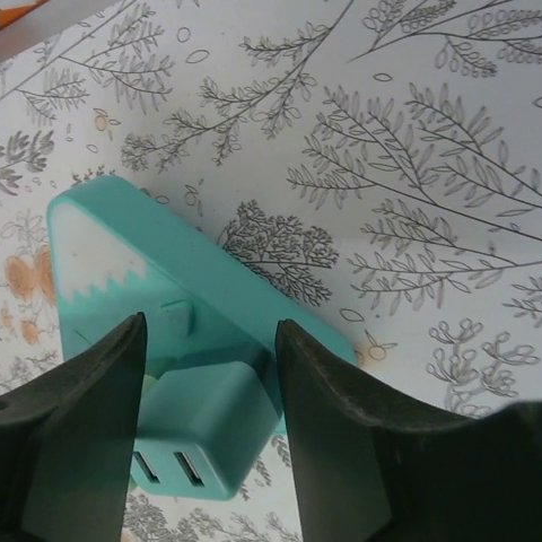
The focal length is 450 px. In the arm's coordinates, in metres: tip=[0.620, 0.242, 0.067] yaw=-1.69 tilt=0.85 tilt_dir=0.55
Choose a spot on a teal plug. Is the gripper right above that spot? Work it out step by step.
Teal plug: at (203, 434)
Where the gripper would land: (218, 322)
Gap right in the image ≈ 0.019 m (measured parallel to the ground, though from here the point appears left of the landing spot)
Gap up in the image ≈ -0.018 m
Image right, in the arm's axes = (cos(yaw), sin(yaw)) = (cos(-1.69), sin(-1.69)) = (-0.119, -0.993)
Image up, in the arm's axes = (-sin(yaw), cos(yaw)) = (0.993, -0.119)
Move = gap right × image right + gap up × image up = 0.019 × (-0.119, -0.993) + (-0.018) × (0.993, -0.119) = (-0.020, -0.017) m
Target = tip + move = (0.620, 0.242) + (-0.020, -0.017) = (0.600, 0.225) m
Distance to move = √((-0.020)² + (-0.017)²) = 0.026 m
Lined up (within 0.02 m)? 0.026 ≥ 0.02, so no
